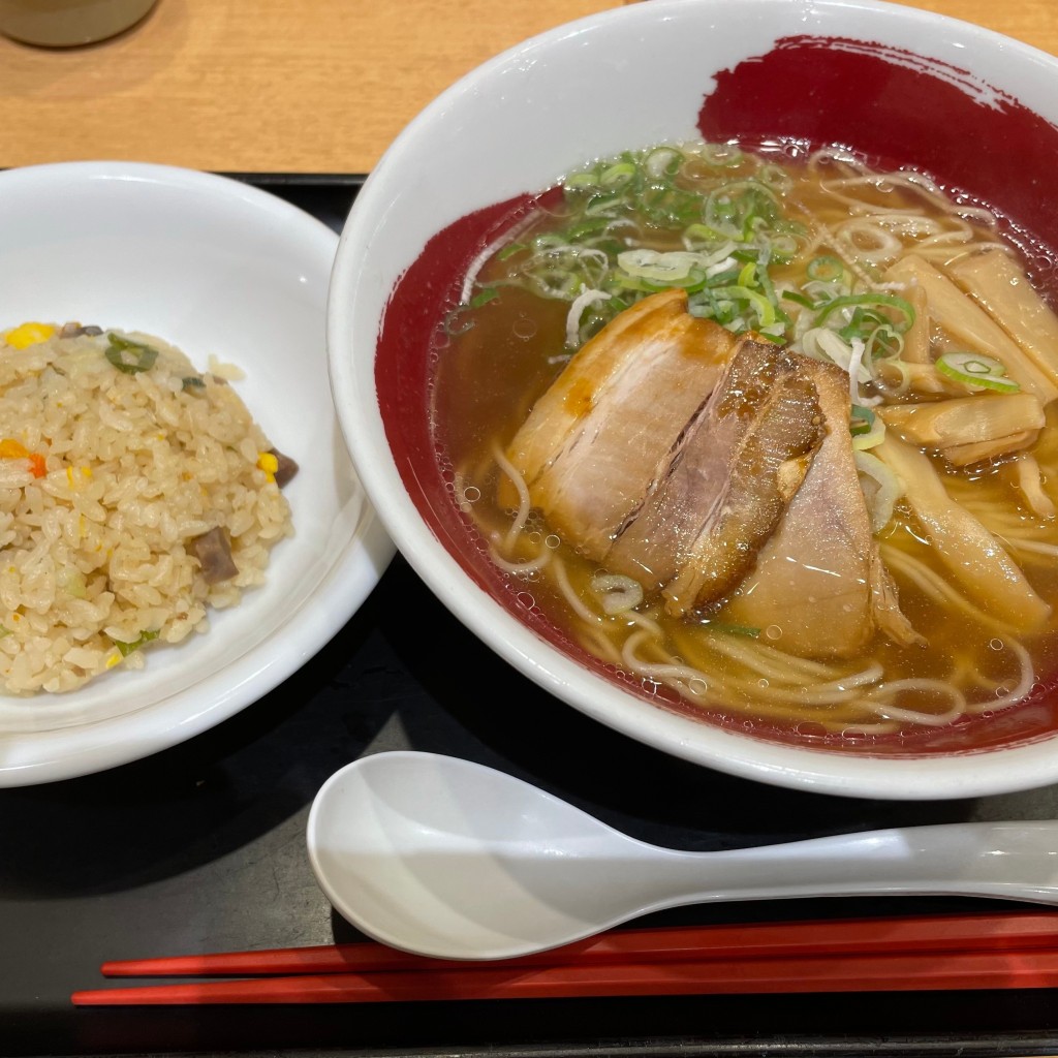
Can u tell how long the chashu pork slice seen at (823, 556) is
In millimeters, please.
64
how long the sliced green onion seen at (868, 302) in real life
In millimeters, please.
22
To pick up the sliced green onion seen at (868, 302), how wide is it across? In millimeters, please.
11
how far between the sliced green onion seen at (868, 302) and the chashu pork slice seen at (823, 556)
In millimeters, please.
74
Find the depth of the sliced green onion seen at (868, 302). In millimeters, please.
305
